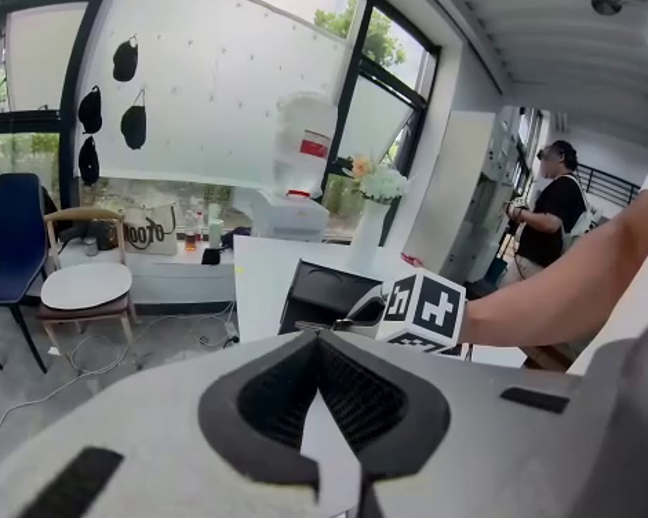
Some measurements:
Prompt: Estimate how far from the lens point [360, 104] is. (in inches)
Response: Depth: 55.0 in.

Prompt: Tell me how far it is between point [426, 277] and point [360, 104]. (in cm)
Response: My estimate is 174.6 cm.

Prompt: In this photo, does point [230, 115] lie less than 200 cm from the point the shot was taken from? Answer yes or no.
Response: yes

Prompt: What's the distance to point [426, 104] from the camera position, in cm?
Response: Approximately 160.2 cm.

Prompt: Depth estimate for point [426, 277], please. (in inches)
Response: It's 8.3 in away.

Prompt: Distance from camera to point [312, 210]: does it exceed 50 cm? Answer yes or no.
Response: yes

